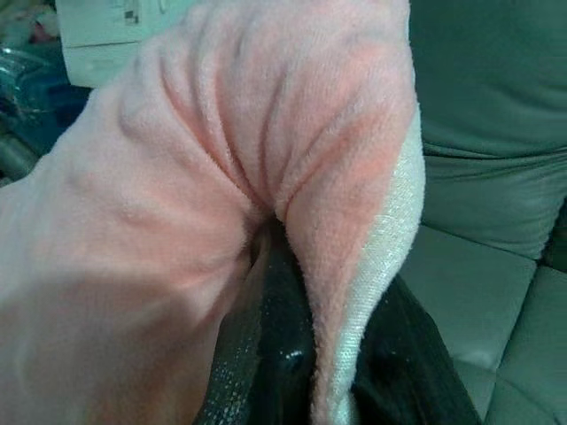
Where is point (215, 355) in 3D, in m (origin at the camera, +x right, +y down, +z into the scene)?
(-0.012, 0.025, 0.062)

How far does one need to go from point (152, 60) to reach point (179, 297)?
72 millimetres

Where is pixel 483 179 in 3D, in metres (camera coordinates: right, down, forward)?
(0.374, -0.057, 0.677)

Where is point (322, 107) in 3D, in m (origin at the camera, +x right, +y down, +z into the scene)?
(0.008, -0.021, 0.074)

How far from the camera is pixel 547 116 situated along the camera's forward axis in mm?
601

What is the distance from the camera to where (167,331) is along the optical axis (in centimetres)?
9.0

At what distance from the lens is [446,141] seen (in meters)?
0.68

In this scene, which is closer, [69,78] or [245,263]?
[245,263]

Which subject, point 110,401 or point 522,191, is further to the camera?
point 522,191

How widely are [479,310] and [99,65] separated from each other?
0.87m

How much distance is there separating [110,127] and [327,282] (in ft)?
0.28

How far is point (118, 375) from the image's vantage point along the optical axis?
0.09 metres

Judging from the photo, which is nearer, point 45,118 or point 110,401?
point 110,401

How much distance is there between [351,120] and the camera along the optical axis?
0.07 metres

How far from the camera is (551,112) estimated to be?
0.60m

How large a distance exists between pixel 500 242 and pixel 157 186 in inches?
29.12

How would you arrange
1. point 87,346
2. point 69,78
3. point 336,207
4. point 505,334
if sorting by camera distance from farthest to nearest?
point 69,78
point 505,334
point 87,346
point 336,207

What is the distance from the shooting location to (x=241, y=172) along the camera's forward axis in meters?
0.10

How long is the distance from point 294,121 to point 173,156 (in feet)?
0.12

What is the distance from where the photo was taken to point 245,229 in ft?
0.33

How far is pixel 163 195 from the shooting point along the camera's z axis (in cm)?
9.8

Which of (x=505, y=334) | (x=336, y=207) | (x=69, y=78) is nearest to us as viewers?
(x=336, y=207)

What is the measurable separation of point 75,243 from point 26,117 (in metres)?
1.11
